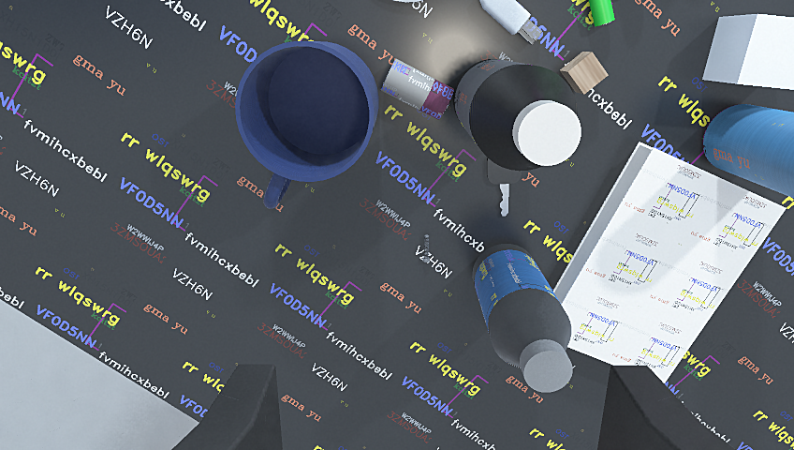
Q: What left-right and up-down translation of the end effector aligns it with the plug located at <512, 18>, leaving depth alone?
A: Translate 7.4 cm to the right and 9.1 cm up.
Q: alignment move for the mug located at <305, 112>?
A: Just 8.2 cm to the left and 2.2 cm up.
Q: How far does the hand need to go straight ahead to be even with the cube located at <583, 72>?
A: Approx. 31.0 cm.
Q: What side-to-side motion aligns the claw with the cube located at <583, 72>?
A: That's 12.8 cm to the right.
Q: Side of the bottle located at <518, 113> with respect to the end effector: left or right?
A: Right, judging by the image.
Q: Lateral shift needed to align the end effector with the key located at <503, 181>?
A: About 7.7 cm to the right, I think.
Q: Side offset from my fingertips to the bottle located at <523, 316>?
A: Estimate: 7.4 cm to the right.
